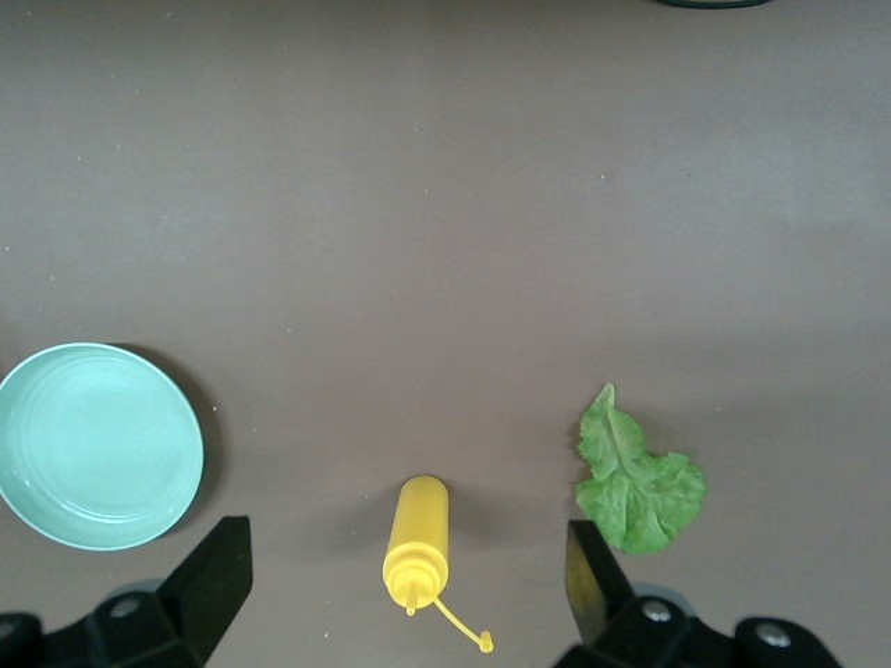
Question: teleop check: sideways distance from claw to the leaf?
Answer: Right: 0.199 m

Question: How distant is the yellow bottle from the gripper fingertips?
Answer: 0.234 m

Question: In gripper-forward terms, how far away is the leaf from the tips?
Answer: 0.333 m

